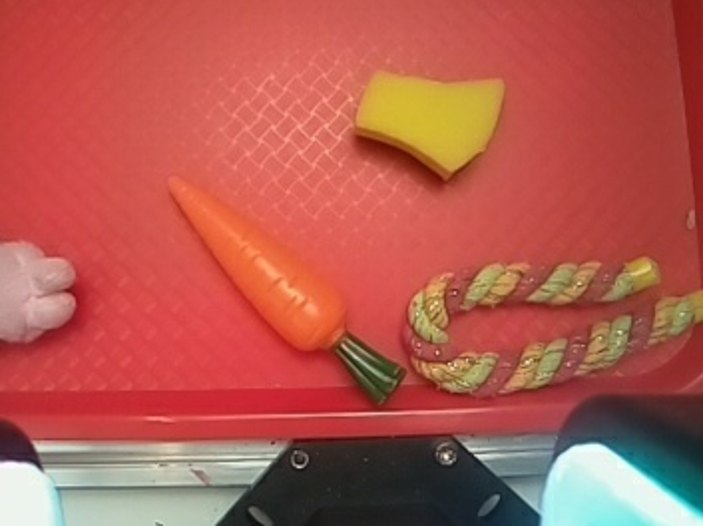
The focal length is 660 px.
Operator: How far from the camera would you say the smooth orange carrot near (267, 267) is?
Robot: About 27.3 cm from the camera.
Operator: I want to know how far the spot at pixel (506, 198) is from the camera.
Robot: The depth is 30.1 cm.
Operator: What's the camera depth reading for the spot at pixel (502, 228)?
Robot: The depth is 30.1 cm.
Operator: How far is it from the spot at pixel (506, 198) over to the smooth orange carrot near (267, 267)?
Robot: That's roughly 11.3 cm.
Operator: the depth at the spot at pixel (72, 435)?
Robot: The depth is 27.4 cm.
